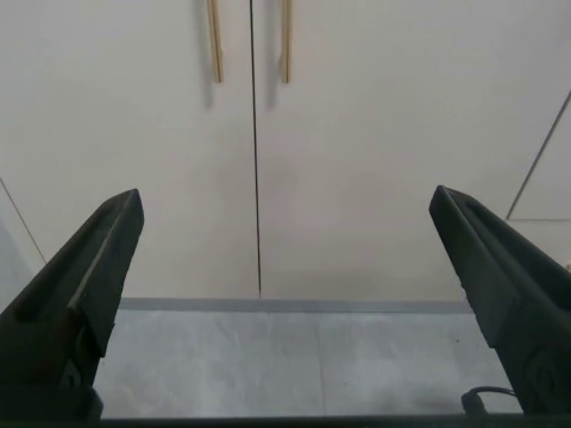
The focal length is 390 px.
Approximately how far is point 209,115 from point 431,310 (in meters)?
0.66

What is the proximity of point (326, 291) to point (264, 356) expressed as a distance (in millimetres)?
184

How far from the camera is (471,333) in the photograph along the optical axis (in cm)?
85.2

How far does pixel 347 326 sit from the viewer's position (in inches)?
33.35

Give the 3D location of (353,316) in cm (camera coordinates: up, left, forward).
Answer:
(-22.8, -14.9, 86.8)

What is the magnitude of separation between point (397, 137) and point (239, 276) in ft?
1.21

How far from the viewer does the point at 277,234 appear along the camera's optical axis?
66.0 centimetres

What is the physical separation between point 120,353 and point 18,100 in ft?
1.71

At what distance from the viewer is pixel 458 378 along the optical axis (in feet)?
2.54

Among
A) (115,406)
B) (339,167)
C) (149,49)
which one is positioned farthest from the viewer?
(115,406)

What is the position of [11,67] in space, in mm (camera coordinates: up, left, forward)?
(182, 340, 458)

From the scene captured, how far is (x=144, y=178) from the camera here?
0.57 m

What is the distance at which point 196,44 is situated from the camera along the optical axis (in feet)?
1.49

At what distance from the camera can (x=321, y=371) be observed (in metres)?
0.77

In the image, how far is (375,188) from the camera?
608mm

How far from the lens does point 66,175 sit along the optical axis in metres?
0.56

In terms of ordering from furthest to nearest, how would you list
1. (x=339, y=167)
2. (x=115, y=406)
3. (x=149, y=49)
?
(x=115, y=406)
(x=339, y=167)
(x=149, y=49)

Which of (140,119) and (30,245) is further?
(30,245)

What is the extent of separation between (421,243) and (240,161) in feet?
1.16

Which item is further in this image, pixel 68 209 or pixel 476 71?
pixel 68 209

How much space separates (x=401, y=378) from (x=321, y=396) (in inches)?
6.41

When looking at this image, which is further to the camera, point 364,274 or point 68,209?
point 364,274

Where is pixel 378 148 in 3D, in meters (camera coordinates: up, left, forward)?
(0.093, -0.131, 0.563)
